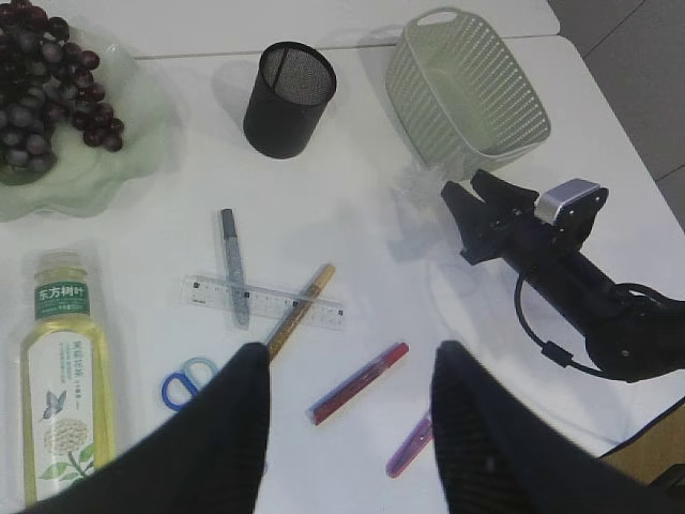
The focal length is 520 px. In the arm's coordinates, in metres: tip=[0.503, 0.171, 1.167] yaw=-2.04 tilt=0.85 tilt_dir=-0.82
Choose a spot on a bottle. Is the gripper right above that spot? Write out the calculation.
Bottle: pixel (67, 412)
Where the gripper would land: (181, 447)
Gap right in the image ≈ -0.089 m
Gap up in the image ≈ 0.020 m
Image right, in the arm's axes = (cos(yaw), sin(yaw)) = (cos(-2.04), sin(-2.04)) = (-0.452, -0.892)
Image up, in the arm's axes = (-sin(yaw), cos(yaw)) = (0.892, -0.452)
Move = gap right · image right + gap up · image up = -0.089 · (-0.452, -0.892) + 0.020 · (0.892, -0.452) = (0.058, 0.070) m
New position = tip + move = (0.503, 0.171) + (0.058, 0.070) = (0.561, 0.241) m
Distance to move = √(0.058² + 0.070²) = 0.091 m
Lined up (within 0.02 m)? 0.091 ≥ 0.02, so no
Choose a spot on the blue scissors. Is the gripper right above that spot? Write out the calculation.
Blue scissors: pixel (186, 377)
Where the gripper would land: (181, 447)
Gap right in the image ≈ -0.003 m
Gap up in the image ≈ 0.059 m
Image right, in the arm's axes = (cos(yaw), sin(yaw)) = (cos(-2.04), sin(-2.04)) = (-0.452, -0.892)
Image up, in the arm's axes = (-sin(yaw), cos(yaw)) = (0.892, -0.452)
Move = gap right · image right + gap up · image up = -0.003 · (-0.452, -0.892) + 0.059 · (0.892, -0.452) = (0.054, -0.024) m
New position = tip + move = (0.503, 0.171) + (0.054, -0.024) = (0.557, 0.147) m
Distance to move = √(0.054² + (-0.024)²) = 0.059 m
Lined up (within 0.02 m)? 0.059 ≥ 0.02, so no
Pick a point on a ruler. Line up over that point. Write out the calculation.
Ruler: pixel (203, 291)
Where the gripper would land: (181, 447)
Gap right in the image ≈ 0.002 m
Gap up in the image ≈ 0.140 m
Image right, in the arm's axes = (cos(yaw), sin(yaw)) = (cos(-2.04), sin(-2.04)) = (-0.452, -0.892)
Image up, in the arm's axes = (-sin(yaw), cos(yaw)) = (0.892, -0.452)
Move = gap right · image right + gap up · image up = 0.002 · (-0.452, -0.892) + 0.140 · (0.892, -0.452) = (0.124, -0.065) m
New position = tip + move = (0.503, 0.171) + (0.124, -0.065) = (0.627, 0.106) m
Distance to move = √(0.124² + (-0.065)²) = 0.140 m
Lined up already (within 0.02 m)? 0.140 ≥ 0.02, so no
